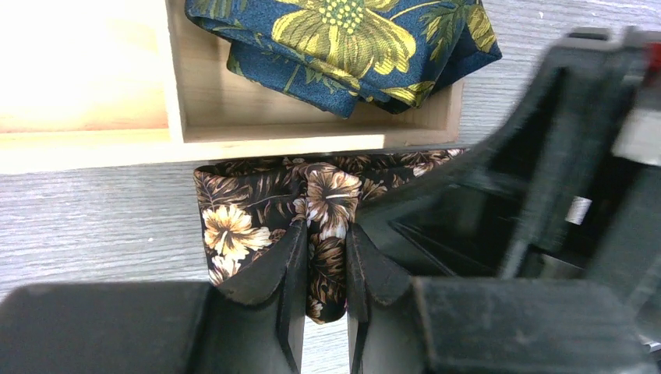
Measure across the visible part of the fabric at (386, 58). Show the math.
Actual size ≈ 9.7 cm
Edges: (228, 58), (499, 58)
Size in the image = 499 − 228 = 271 px
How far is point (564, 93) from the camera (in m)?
0.07
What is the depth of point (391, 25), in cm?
10.0
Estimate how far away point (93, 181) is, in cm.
14.6
